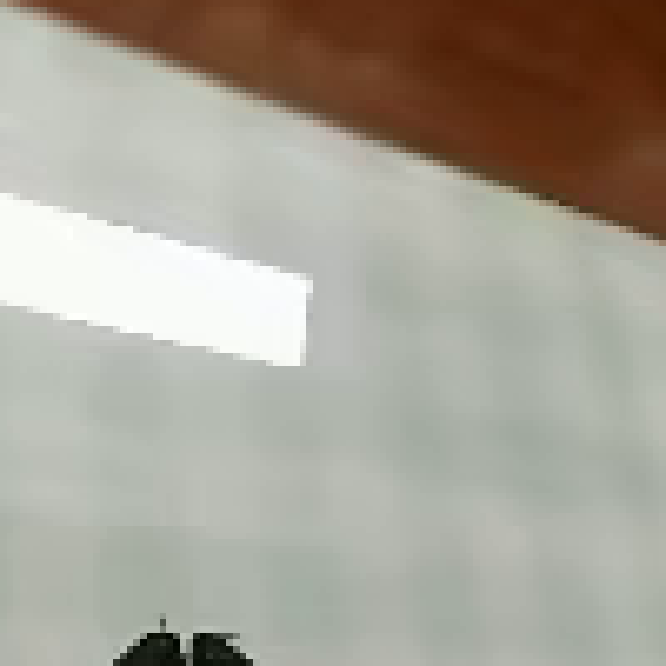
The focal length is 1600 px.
Q1. What's the depth of pixel x=569, y=382 in this frame?
A1. Approx. 790 mm

Q2. What's the depth to pixel x=456, y=256?
A2. Approx. 778 mm

Q3. Find the distance between pixel x=489, y=476 and the camera.
A3. Approx. 716 mm

Q4. Which of these two is further from the camera: pixel x=216, y=476, pixel x=362, y=176?
A4. Pixel x=362, y=176

Q5. What's the spatial distance between pixel x=489, y=476 and pixel x=362, y=176?
A5. Approx. 153 mm

Q6. what's the real distance pixel x=349, y=329 to pixel x=336, y=522
A6. Approx. 99 mm

